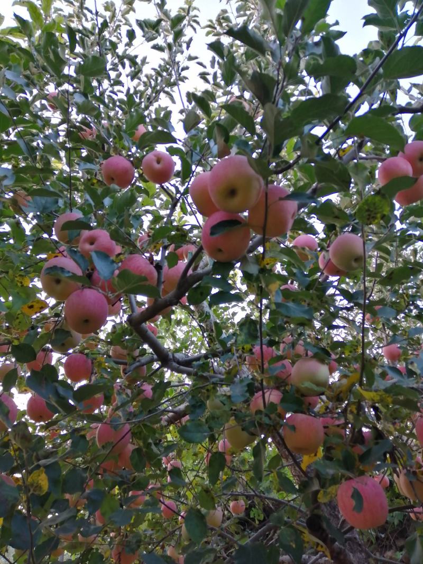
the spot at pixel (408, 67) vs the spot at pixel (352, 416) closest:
The spot at pixel (408, 67).
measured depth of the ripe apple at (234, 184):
84.0 centimeters.
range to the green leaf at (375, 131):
77.4 centimeters.
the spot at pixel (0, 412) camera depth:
95.0 centimeters.
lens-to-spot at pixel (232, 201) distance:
84.8 centimeters.
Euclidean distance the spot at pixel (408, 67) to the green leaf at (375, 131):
9.8 centimeters.
